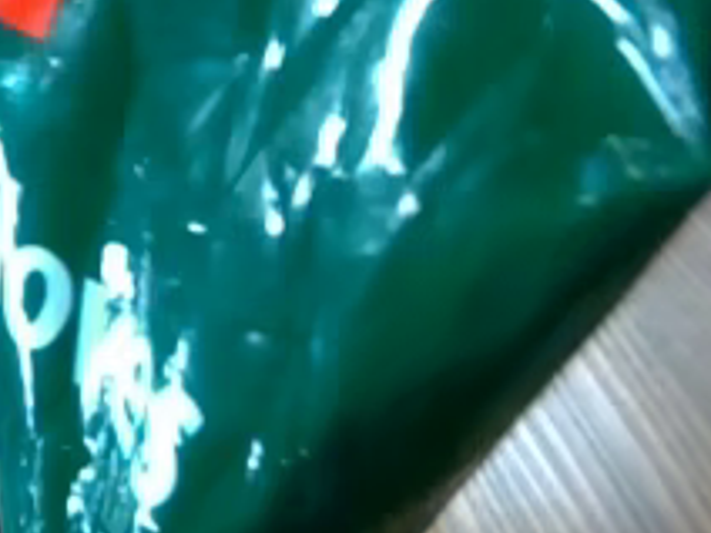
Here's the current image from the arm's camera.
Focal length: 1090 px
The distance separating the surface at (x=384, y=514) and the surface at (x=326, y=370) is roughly 0.012 metres.
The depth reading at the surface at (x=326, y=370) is 0.067 metres.
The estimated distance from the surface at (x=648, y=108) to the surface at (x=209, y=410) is 0.031 metres.
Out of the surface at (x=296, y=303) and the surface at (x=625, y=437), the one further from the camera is the surface at (x=625, y=437).
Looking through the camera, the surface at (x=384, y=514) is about 0.072 metres away.
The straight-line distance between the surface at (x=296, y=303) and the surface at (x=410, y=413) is 0.010 metres.
